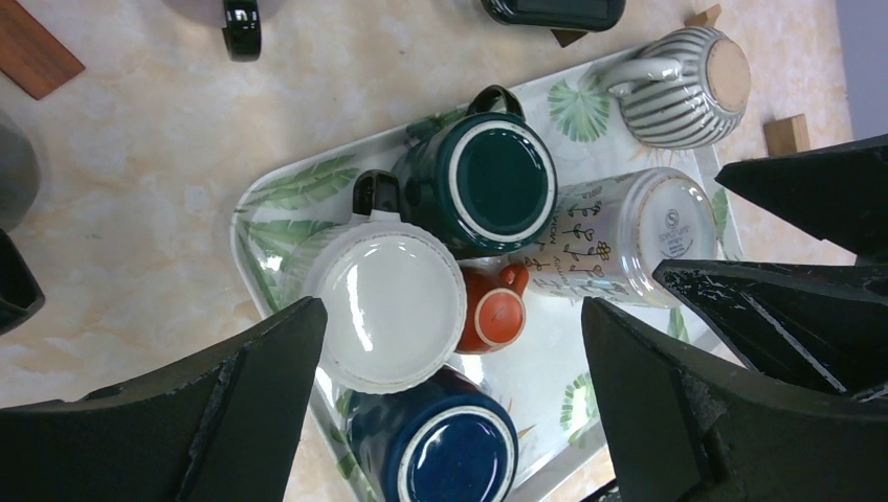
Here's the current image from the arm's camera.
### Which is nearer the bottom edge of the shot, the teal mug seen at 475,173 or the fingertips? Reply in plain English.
The fingertips are nearer the bottom of the shot than the teal mug seen at 475,173.

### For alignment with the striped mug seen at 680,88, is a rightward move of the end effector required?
yep

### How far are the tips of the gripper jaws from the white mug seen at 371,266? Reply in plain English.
Straight-line range from the fingertips to the white mug seen at 371,266: 7.3 cm.

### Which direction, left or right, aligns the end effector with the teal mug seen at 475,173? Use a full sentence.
Aligning the TCP with the teal mug seen at 475,173 requires a shift to the right.

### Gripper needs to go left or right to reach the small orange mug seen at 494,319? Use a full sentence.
Relative to my fingers, the small orange mug seen at 494,319 is on my right.

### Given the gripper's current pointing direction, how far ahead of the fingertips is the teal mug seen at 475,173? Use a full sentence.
Moving straight along its axis, the tool tip reaches the level of the teal mug seen at 475,173 after 11.3 cm.

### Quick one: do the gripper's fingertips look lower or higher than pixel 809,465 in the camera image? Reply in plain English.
In the camera image, the gripper's fingertips appear higher than pixel 809,465.

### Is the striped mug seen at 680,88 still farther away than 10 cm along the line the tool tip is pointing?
yep

